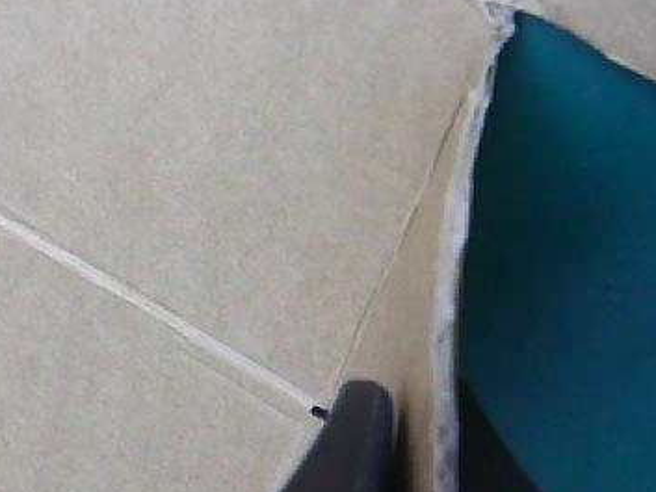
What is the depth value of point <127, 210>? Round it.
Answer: about 20 cm
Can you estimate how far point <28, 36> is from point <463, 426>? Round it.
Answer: about 13 cm
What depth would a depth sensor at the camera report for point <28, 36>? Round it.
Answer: about 19 cm
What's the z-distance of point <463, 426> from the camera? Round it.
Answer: about 10 cm
